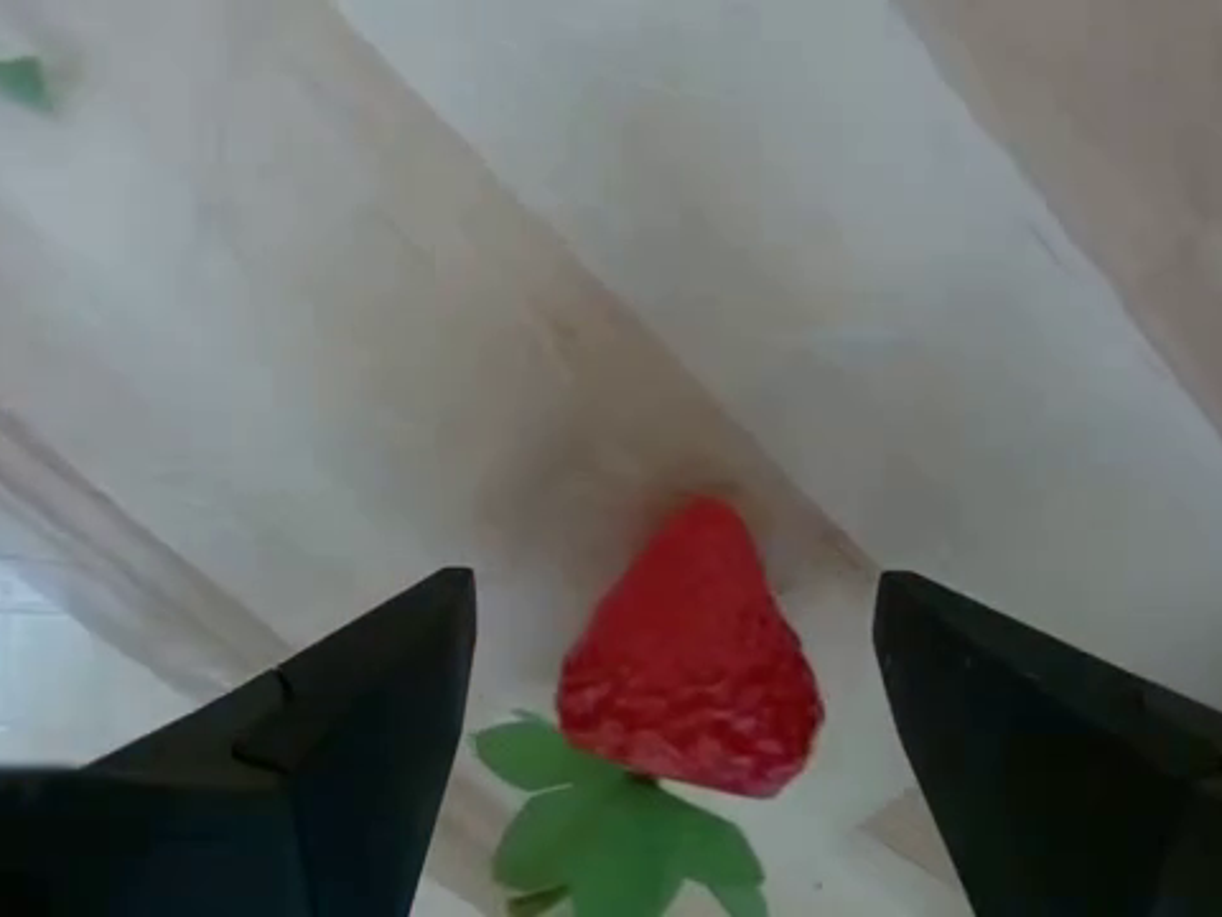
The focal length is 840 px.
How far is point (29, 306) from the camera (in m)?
0.103
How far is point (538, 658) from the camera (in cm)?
12.0
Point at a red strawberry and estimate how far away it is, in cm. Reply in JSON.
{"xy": [686, 686], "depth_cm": 9.4}
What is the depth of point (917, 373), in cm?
10.4
